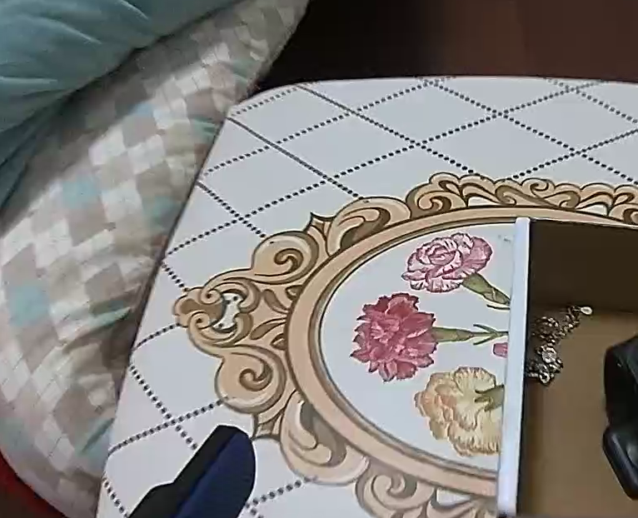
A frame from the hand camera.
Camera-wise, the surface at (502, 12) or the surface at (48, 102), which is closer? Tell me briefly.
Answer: It looks like the surface at (48, 102) is nearer.
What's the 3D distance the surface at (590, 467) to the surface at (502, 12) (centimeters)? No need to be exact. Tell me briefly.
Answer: The distance is about 130 cm.
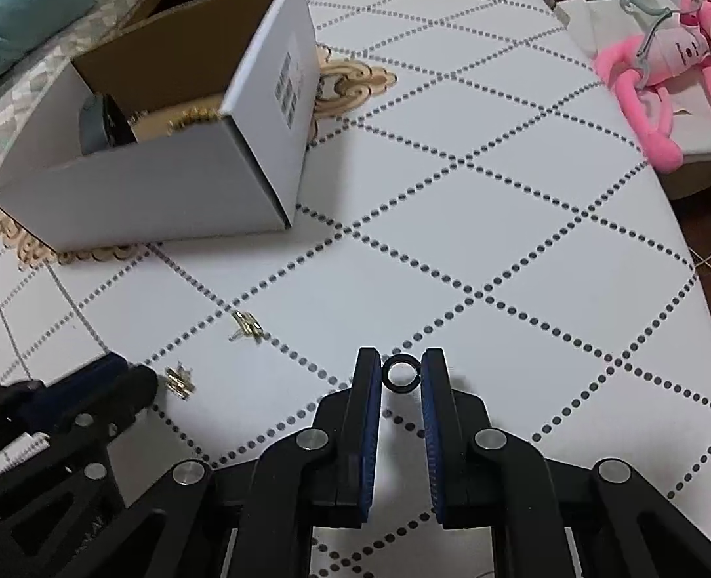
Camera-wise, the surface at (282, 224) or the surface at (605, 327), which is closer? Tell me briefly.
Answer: It looks like the surface at (605, 327) is nearer.
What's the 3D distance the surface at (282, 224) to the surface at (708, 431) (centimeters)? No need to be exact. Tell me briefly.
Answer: The distance is about 21 cm.
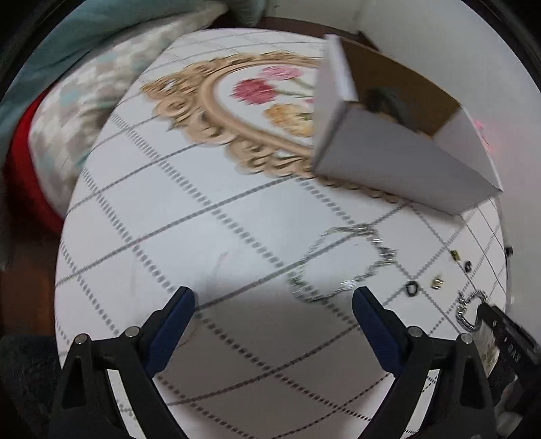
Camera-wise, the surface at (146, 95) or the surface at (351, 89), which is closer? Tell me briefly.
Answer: It looks like the surface at (351, 89) is nearer.
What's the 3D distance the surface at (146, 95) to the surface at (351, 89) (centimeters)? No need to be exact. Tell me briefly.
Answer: The distance is about 21 cm.
